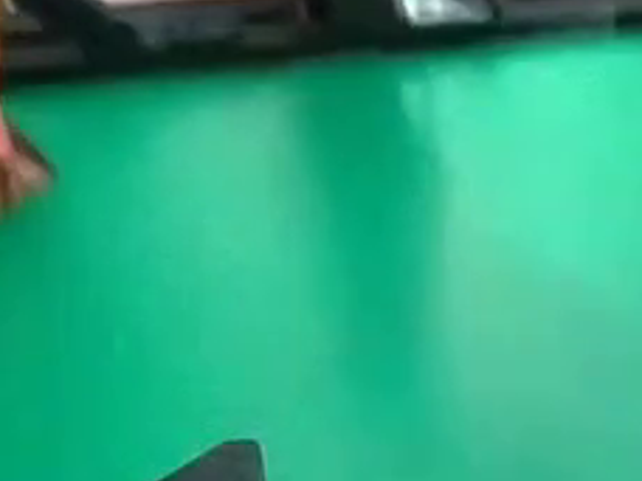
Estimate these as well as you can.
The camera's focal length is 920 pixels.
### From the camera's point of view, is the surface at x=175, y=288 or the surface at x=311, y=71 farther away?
surface at x=311, y=71

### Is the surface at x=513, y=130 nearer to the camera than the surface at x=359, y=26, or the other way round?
surface at x=513, y=130

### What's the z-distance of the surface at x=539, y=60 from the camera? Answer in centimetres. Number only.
53.5

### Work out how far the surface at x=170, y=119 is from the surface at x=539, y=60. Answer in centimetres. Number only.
21.2

